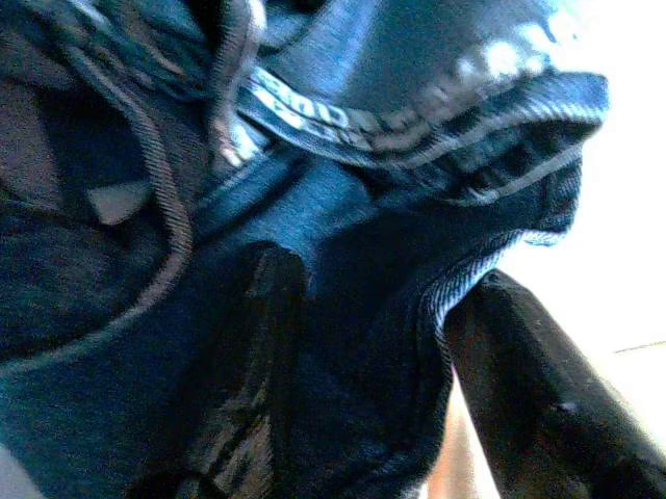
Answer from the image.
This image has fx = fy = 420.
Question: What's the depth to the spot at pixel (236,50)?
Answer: 9.0 centimeters

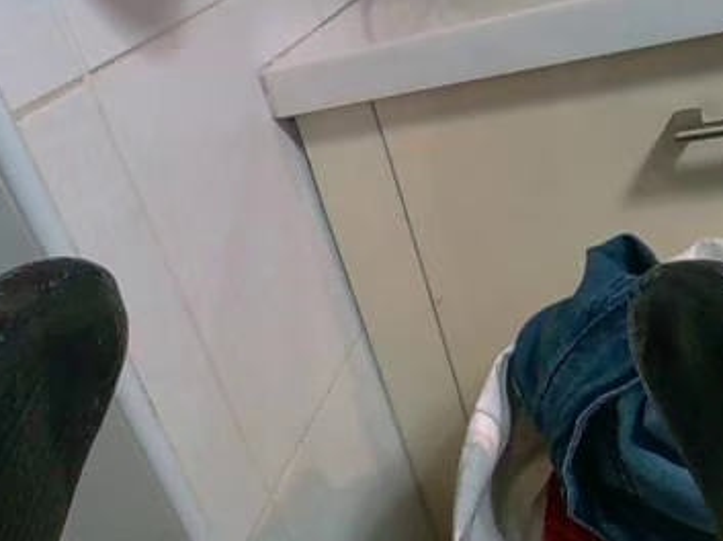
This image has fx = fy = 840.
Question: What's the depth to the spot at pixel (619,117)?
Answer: 48.3 centimeters

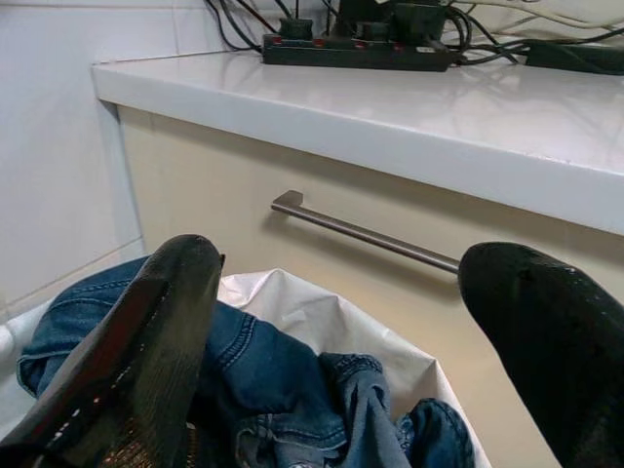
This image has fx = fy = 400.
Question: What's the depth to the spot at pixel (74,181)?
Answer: 42.4 centimeters

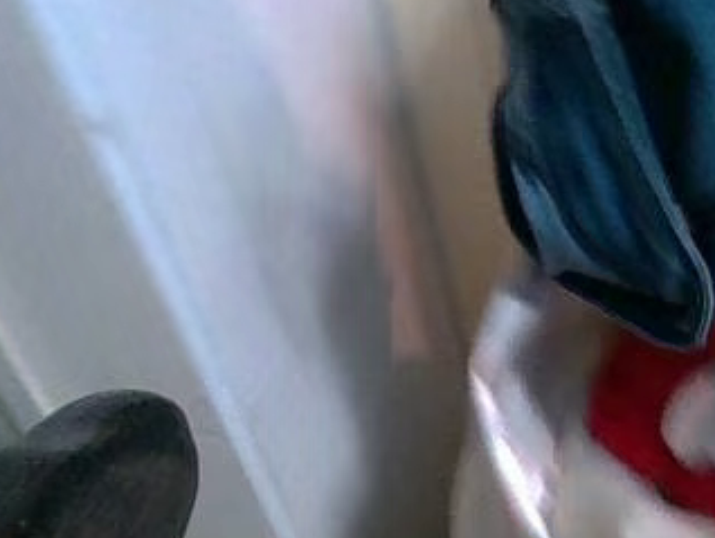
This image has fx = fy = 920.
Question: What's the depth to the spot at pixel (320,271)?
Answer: 45.9 centimeters

